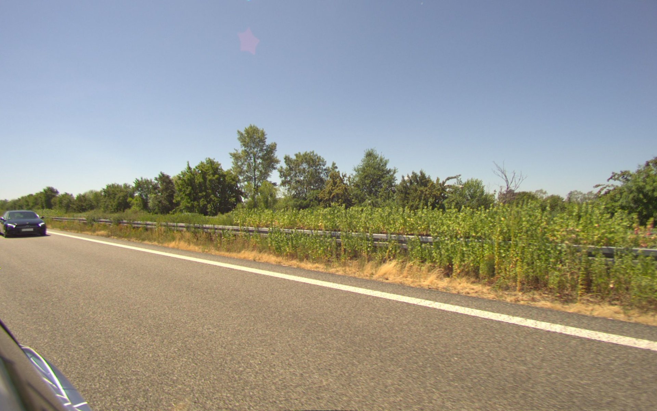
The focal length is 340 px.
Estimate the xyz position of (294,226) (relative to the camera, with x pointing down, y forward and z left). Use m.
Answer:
(0.68, 11.00, 0.94)

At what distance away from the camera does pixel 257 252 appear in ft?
37.0

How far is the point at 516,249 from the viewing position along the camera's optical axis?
6.53 metres

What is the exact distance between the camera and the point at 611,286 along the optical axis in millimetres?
5074

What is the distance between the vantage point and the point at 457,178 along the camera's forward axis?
103 ft

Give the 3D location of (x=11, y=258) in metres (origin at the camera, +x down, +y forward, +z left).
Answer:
(1.64, 10.76, 9.83)

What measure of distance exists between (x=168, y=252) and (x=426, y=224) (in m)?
8.64

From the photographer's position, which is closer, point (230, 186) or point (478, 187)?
point (478, 187)

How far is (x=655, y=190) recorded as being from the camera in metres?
21.1

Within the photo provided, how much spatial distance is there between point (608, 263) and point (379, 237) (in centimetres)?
447

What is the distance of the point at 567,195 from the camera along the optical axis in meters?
25.4

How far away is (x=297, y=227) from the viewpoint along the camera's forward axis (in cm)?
1110

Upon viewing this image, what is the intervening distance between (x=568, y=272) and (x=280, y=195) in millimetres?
42691

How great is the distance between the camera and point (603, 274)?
5366 mm

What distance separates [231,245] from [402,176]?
24.2m

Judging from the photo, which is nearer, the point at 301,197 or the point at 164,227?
the point at 164,227

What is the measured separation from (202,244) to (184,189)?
51.7 meters

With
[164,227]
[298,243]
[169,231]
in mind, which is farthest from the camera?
[164,227]

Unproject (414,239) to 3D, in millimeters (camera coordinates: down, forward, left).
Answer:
(798, 7954, -2133)

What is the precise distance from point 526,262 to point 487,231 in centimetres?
102

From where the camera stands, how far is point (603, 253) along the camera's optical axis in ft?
18.2

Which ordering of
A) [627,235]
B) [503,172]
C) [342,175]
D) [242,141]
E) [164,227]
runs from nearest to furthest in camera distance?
[627,235] → [164,227] → [503,172] → [342,175] → [242,141]

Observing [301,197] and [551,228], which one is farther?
[301,197]
